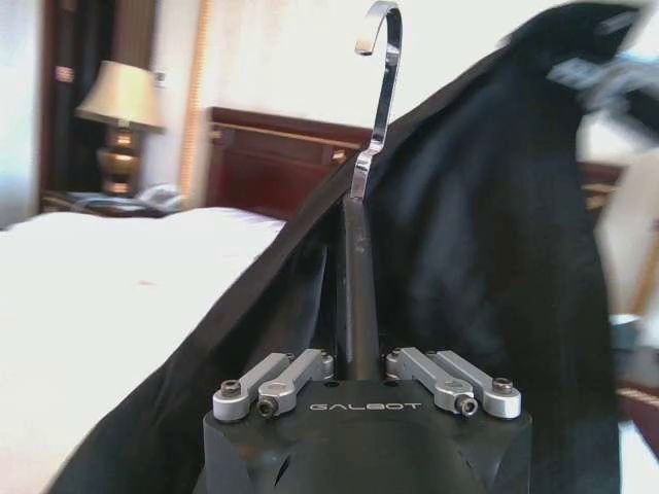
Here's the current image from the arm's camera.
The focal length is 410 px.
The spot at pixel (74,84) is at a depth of 311 cm.
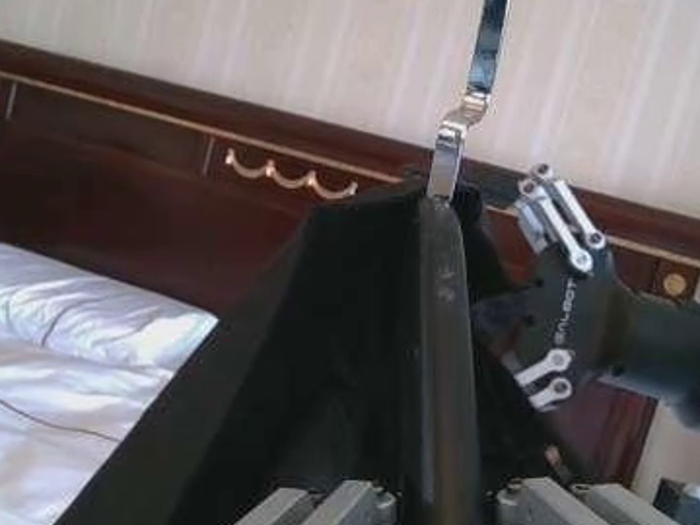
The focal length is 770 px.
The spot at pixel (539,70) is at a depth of 174 cm.
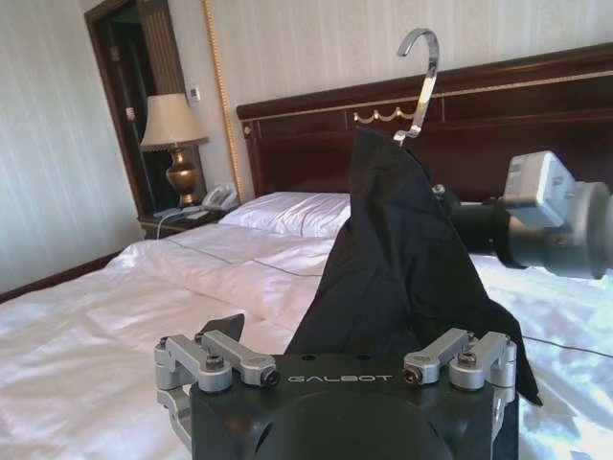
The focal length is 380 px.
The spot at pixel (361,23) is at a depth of 172 cm.
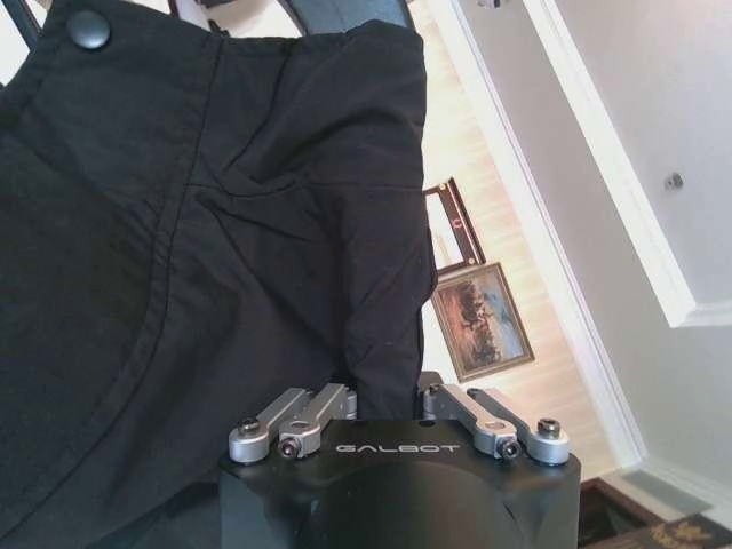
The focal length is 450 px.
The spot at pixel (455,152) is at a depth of 381 cm.
